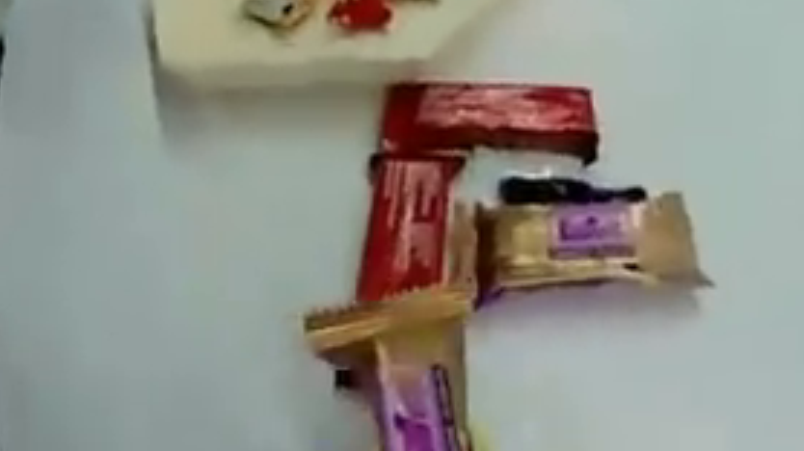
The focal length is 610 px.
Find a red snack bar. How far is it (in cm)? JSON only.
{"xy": [426, 114], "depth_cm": 23.8}
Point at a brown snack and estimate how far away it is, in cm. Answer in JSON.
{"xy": [611, 241], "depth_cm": 18.9}
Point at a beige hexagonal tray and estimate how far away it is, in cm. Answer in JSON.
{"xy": [189, 39], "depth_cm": 28.3}
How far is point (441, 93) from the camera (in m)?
0.24
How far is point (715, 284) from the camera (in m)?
0.20
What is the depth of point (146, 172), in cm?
25.4
